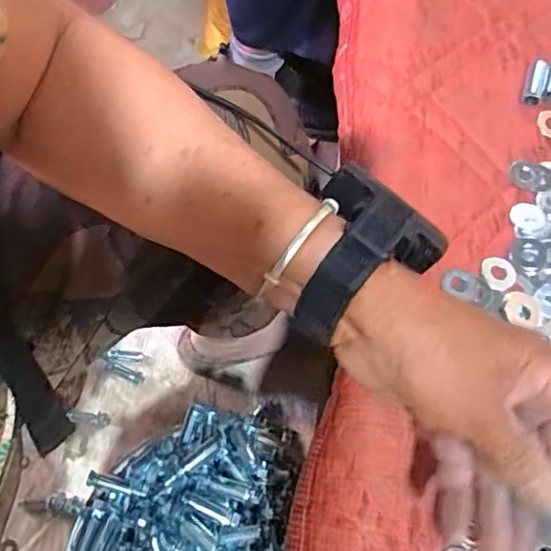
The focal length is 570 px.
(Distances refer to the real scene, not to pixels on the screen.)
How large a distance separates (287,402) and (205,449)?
0.316 m

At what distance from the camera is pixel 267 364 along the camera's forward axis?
2.630 ft

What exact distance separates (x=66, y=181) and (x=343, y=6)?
1.053ft

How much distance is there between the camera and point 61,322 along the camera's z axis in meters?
0.395

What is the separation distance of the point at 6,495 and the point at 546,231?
0.403 metres

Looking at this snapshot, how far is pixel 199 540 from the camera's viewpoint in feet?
1.535

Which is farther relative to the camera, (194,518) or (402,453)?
(194,518)

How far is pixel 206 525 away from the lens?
47.7 centimetres

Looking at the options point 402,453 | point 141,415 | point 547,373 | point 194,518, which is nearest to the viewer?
point 547,373

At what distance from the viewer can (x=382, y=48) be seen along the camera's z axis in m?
0.421

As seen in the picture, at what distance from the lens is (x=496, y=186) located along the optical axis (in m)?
0.385

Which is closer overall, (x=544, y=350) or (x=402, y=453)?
(x=544, y=350)

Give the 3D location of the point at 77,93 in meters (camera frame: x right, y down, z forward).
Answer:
(-0.105, -0.096, 0.286)

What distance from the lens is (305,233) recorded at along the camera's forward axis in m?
0.276

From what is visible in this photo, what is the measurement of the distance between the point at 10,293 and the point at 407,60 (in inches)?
13.03

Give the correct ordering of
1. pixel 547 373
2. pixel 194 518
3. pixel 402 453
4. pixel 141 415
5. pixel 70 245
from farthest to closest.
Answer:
pixel 141 415 → pixel 194 518 → pixel 70 245 → pixel 402 453 → pixel 547 373

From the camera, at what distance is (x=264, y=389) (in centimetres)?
81.0

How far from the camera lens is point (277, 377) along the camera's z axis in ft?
2.624

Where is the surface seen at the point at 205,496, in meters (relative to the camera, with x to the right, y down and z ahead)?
(-0.060, 0.182, 0.495)

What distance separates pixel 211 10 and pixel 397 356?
0.812 meters

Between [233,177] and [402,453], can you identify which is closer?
[233,177]

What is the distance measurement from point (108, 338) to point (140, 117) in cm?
20.3

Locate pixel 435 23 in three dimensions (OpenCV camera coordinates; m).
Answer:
(0.121, -0.191, 0.415)
